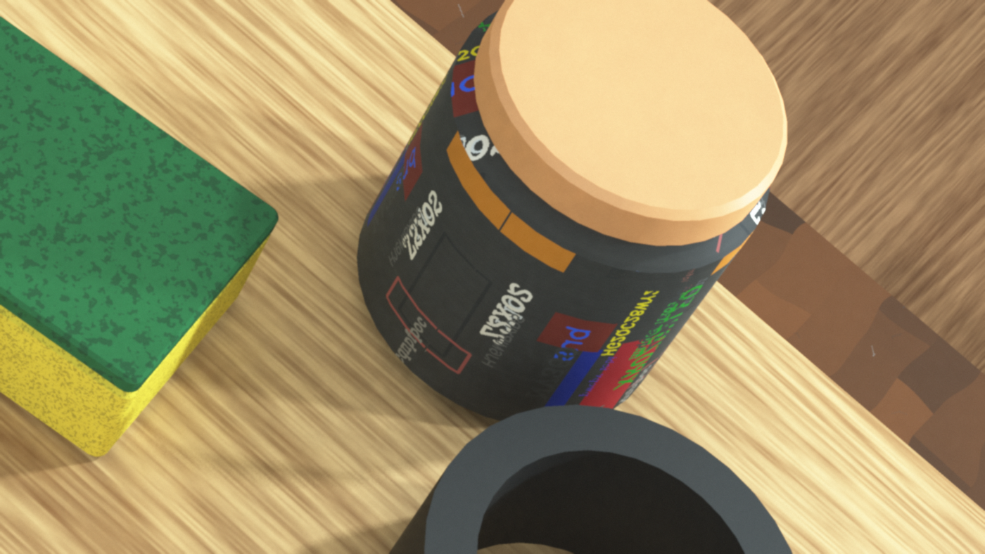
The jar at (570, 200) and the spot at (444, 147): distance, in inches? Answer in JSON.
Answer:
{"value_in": 1.7}
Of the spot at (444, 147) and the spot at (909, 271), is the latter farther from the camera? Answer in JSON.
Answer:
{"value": true}
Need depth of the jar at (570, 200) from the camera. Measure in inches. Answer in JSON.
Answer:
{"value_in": 29.9}
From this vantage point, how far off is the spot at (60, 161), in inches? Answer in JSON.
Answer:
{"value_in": 30.8}
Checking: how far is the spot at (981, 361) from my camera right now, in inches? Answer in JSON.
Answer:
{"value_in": 107.6}
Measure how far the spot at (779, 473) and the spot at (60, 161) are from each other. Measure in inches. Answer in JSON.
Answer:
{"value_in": 8.8}
